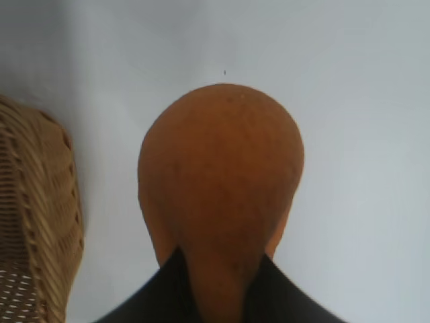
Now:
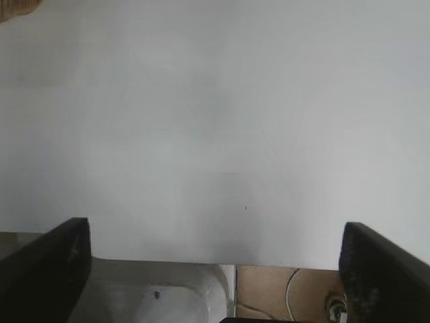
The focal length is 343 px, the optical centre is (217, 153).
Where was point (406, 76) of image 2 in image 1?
out of view
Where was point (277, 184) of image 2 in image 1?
out of view
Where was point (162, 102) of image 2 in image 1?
out of view
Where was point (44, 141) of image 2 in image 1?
out of view
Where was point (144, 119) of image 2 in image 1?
out of view
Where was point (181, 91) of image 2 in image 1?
out of view
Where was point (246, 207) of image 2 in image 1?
out of view
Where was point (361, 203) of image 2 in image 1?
out of view
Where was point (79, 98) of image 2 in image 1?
out of view
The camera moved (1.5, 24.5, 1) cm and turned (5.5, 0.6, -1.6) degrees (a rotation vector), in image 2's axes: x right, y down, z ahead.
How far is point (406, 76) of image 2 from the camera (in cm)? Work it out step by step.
In image 1: out of view, so can't triangulate
Depth by eye ≈ 27.2 cm
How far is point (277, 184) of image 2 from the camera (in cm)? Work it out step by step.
In image 1: out of view, so can't triangulate
Depth by eye ≈ 28.9 cm
